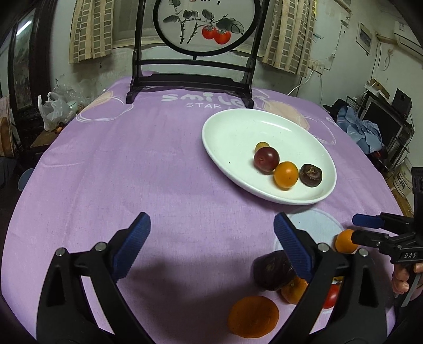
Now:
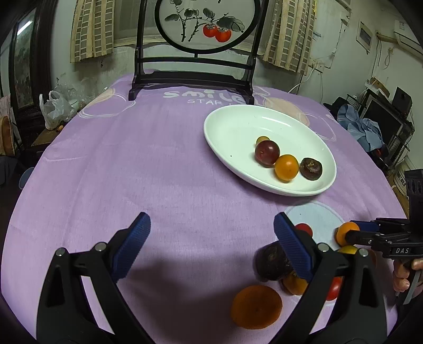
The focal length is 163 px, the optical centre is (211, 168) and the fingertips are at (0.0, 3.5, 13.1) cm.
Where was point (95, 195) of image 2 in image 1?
[93, 203]
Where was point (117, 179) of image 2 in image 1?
[115, 187]
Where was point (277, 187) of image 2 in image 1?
[276, 197]
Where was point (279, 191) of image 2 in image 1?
[278, 200]
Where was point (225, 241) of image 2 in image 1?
[223, 251]
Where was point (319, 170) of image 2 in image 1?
[319, 176]
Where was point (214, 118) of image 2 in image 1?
[213, 123]
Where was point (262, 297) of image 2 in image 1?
[259, 308]
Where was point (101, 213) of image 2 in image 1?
[99, 222]
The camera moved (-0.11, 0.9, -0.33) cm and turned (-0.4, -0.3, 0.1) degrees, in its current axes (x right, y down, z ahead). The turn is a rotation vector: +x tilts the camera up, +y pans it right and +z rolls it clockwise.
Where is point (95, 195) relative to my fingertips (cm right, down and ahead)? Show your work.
In image 1: (93, 203)
Lens distortion: too large to triangulate
Estimated depth ≈ 16.2 cm
Right of the camera ≈ -14.4 cm
Down from the camera ≈ 3.5 cm
From the fingertips = (right, down, depth) - fingertips = (-14.4, 3.5, 16.2) - (0.0, 3.5, 13.1) = (-14.4, 0.0, 3.1) cm
Between the fingers? no
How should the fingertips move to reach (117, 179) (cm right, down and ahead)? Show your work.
In image 1: (115, 187)
Lens distortion: too large to triangulate
Estimated depth ≈ 18.8 cm
Right of the camera ≈ -12.3 cm
Down from the camera ≈ 1.5 cm
From the fingertips = (right, down, depth) - fingertips = (-12.3, 1.5, 18.8) - (0.0, 3.5, 13.1) = (-12.3, -2.0, 5.7) cm
Between the fingers? no
